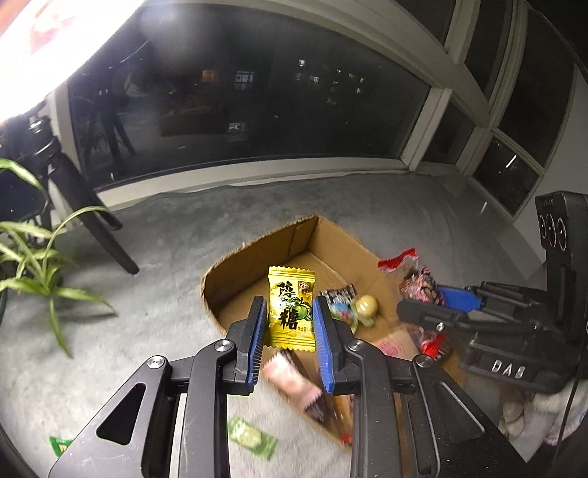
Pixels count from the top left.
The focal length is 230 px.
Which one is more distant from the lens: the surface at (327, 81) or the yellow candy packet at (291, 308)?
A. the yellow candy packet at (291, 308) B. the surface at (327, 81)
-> B. the surface at (327, 81)
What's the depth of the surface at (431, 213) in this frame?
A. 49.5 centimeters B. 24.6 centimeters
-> A. 49.5 centimeters
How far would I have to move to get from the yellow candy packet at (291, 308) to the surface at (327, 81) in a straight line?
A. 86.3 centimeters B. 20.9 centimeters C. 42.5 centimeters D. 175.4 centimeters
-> C. 42.5 centimeters
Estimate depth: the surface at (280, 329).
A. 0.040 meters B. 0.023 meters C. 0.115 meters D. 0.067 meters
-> C. 0.115 meters
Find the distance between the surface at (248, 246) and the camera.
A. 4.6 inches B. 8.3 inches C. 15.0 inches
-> B. 8.3 inches
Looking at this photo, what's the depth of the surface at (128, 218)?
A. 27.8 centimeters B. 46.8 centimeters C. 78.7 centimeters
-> A. 27.8 centimeters
